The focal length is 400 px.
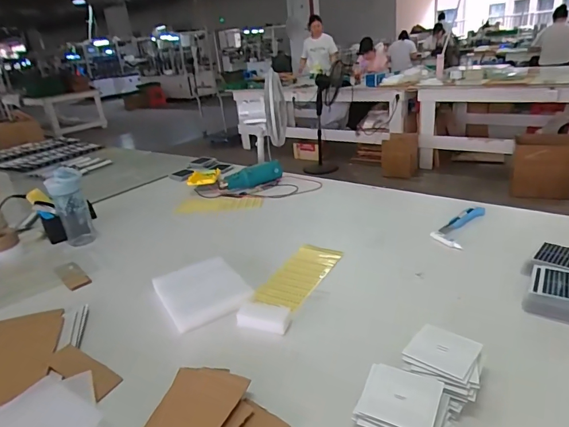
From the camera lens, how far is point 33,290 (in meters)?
0.997

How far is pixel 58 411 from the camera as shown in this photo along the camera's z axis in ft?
1.873

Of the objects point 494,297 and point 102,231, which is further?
point 102,231

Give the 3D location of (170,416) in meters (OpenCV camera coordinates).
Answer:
(-0.157, 0.280, 0.557)

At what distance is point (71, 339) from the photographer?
78.4 cm

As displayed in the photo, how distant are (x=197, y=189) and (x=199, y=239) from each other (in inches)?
9.18

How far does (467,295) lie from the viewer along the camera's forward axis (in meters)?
0.806

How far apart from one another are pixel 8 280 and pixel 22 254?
187mm

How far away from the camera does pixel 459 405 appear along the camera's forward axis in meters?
0.545

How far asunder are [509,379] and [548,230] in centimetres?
46.2

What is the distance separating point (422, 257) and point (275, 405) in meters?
0.496

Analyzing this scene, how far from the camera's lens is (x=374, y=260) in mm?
927

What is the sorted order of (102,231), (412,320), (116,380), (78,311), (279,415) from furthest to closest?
1. (102,231)
2. (78,311)
3. (412,320)
4. (116,380)
5. (279,415)

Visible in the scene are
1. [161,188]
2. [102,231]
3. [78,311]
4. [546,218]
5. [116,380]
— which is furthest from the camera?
[161,188]

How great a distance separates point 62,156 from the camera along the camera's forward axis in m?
2.312

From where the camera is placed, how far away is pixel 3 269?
1.132m

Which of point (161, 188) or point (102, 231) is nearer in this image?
point (102, 231)

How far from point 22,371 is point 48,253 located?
1.501ft

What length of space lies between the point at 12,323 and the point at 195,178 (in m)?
0.762

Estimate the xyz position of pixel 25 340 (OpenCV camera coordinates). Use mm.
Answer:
(-518, 253, 808)

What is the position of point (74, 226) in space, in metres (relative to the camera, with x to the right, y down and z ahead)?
(-0.620, 0.040, 1.196)

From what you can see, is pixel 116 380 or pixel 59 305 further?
pixel 59 305

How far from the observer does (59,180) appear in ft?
3.636
